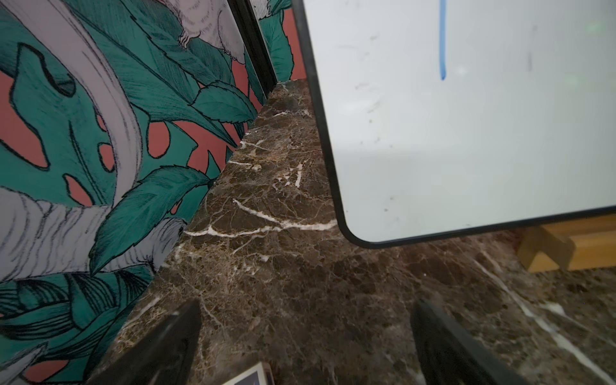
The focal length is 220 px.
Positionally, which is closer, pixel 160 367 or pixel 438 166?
pixel 160 367

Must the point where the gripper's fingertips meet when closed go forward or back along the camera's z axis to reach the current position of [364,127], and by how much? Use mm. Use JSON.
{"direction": "forward", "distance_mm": 18}

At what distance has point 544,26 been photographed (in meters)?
0.09

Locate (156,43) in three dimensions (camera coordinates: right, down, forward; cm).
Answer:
(-19.2, -17.7, 28.3)

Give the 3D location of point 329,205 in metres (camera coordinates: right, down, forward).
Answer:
(0.030, 0.019, 0.241)

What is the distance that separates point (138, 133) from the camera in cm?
26.8

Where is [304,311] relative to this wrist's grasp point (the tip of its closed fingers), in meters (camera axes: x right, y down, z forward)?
(0.002, 0.048, 0.087)

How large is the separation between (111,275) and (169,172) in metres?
0.13

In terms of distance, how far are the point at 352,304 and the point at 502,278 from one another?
0.367 feet

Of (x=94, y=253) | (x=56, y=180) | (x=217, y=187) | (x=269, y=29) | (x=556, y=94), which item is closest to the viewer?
(x=556, y=94)

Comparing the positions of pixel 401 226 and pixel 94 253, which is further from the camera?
pixel 94 253

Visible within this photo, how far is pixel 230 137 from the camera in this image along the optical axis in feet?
1.39

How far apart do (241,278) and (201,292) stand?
0.142ft

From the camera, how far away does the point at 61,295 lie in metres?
0.21

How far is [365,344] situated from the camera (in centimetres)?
15.8

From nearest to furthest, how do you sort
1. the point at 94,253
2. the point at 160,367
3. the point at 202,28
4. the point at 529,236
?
the point at 160,367
the point at 529,236
the point at 94,253
the point at 202,28

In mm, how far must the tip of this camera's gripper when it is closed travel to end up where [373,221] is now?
69

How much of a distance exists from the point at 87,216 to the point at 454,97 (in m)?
0.33

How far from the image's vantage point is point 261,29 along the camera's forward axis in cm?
43.7

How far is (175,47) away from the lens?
309 mm

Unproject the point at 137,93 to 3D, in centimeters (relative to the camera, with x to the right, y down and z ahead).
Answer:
(-20.3, -10.7, 26.5)

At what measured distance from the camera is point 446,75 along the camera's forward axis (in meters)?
0.10

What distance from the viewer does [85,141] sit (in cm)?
22.2

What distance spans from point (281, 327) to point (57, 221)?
23.2cm

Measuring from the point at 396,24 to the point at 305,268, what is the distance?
182 mm

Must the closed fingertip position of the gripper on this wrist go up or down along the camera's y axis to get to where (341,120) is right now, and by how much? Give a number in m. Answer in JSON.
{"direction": "up", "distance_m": 0.083}

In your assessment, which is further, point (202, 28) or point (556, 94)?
point (202, 28)
